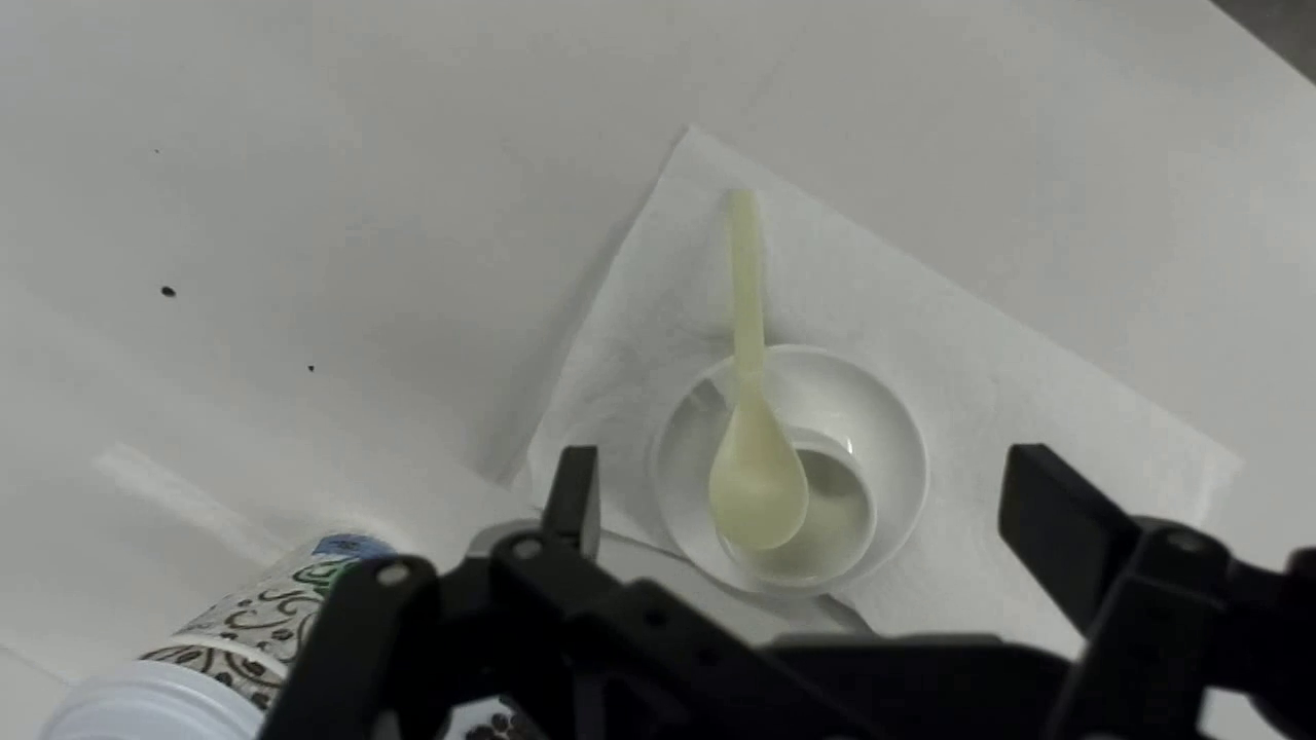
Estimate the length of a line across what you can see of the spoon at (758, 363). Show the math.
Actual span: about 13.8 cm
Edge pixels: (758, 214), (758, 549)
Apparent span = 549 - 214 = 335 px
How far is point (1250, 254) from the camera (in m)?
0.30
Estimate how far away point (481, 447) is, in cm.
36.0
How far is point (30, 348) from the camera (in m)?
0.36
